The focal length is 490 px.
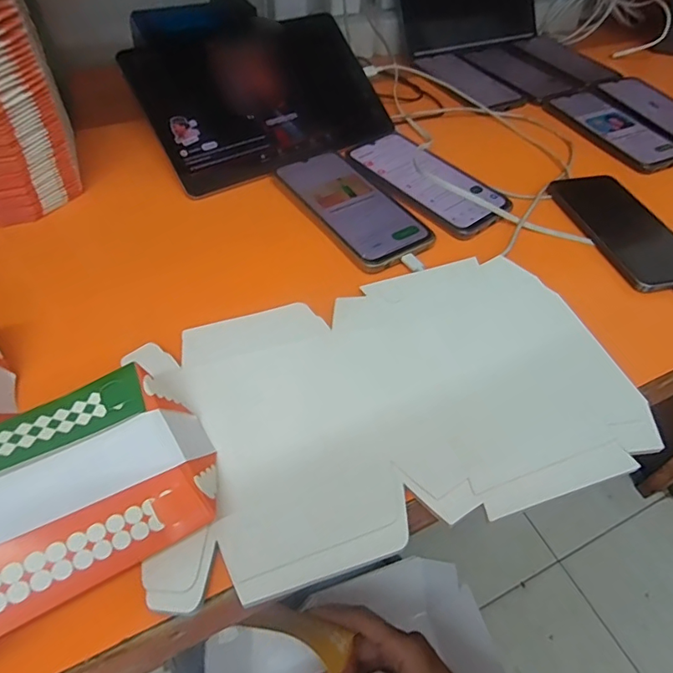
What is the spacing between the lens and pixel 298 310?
0.372 m

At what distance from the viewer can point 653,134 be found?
1.815 feet

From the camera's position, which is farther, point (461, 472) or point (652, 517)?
point (652, 517)

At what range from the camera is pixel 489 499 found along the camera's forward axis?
285 mm

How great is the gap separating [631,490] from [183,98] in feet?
3.941

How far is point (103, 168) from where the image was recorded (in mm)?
489

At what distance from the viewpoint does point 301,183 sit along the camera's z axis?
0.468m

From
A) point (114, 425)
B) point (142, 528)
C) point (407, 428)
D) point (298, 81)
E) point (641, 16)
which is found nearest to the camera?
point (142, 528)

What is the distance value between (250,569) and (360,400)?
121 mm

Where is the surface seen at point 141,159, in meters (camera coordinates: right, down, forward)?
(-0.196, -0.180, 0.496)

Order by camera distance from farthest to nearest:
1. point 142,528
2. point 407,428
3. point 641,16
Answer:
point 641,16
point 407,428
point 142,528

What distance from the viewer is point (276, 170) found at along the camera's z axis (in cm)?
48.6

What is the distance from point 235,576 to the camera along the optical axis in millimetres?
257

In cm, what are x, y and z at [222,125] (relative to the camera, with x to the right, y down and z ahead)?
(-11.3, -21.3, 48.9)

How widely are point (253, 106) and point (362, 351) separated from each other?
30.6 cm

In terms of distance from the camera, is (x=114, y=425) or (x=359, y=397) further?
(x=359, y=397)

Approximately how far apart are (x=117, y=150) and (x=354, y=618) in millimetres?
491

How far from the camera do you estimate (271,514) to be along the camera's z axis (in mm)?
283

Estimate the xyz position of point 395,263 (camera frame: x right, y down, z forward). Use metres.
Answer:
(0.052, -0.063, 0.415)

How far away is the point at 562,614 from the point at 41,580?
3.445 feet

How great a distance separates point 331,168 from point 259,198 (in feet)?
0.260

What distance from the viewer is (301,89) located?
0.519 metres
